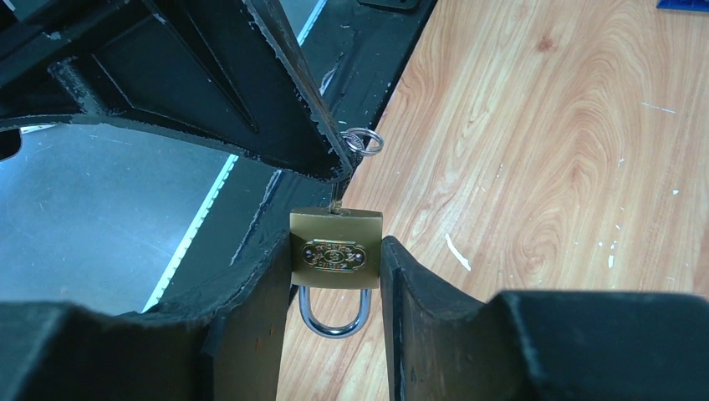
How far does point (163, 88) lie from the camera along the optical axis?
4.52 inches

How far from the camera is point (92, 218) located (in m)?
0.402

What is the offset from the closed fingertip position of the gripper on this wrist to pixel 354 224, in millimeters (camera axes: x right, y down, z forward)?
(8, -8, -12)

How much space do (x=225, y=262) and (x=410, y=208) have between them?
0.587ft

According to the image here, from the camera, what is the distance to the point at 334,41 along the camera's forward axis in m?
0.389

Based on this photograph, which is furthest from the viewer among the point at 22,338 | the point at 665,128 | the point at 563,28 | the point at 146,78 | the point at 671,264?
the point at 563,28

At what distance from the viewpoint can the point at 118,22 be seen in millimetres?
98

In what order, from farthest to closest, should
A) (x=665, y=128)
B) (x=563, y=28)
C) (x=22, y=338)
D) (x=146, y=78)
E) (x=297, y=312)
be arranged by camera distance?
(x=563, y=28) → (x=665, y=128) → (x=146, y=78) → (x=297, y=312) → (x=22, y=338)

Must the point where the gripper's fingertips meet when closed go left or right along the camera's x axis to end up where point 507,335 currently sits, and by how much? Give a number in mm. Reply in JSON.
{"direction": "right", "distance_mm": 20}

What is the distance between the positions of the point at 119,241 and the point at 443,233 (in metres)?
0.335

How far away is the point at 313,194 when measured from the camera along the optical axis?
339 millimetres

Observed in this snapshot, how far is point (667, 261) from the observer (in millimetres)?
247

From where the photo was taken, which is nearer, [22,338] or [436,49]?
[22,338]

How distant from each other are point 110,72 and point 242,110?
4.1 centimetres

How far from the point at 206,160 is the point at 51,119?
28.3 centimetres

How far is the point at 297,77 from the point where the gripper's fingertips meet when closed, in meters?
0.069

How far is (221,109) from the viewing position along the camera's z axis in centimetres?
11.9

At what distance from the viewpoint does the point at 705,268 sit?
24.0cm

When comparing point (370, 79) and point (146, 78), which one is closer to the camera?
point (146, 78)

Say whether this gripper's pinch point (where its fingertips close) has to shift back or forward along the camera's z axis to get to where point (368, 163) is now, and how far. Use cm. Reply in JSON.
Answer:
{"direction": "forward", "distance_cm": 18.4}

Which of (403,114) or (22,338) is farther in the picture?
(403,114)

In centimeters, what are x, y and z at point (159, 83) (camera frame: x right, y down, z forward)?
(-6.1, -3.7, 11.4)

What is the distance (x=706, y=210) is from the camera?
9.87 inches

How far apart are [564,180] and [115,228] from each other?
441 mm

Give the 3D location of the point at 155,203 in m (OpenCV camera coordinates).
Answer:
(-0.211, 0.005, 0.384)

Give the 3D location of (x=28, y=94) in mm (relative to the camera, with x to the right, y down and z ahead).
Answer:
(-99, -32, 109)

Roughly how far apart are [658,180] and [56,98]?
1.169ft
